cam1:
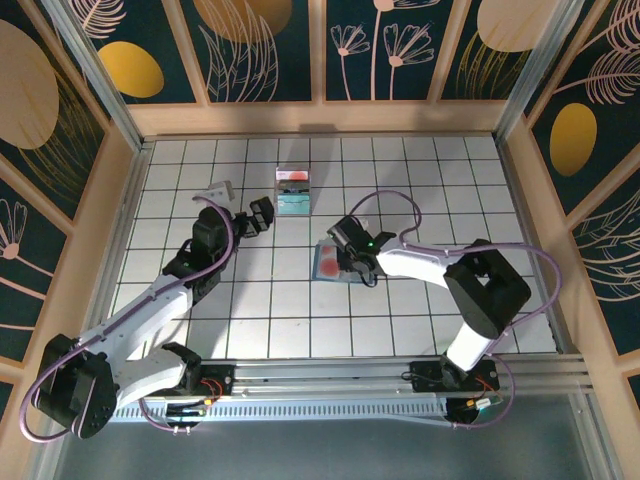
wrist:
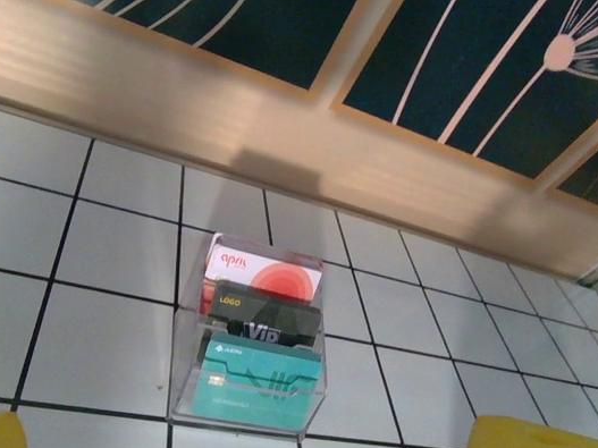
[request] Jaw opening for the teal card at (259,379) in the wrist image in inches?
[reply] about 2.3 inches
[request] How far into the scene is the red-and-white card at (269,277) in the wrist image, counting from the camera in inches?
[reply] about 13.4 inches
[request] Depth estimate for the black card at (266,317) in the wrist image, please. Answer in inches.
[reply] about 13.1 inches
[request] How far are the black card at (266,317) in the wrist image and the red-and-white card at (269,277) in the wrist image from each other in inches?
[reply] about 1.2 inches
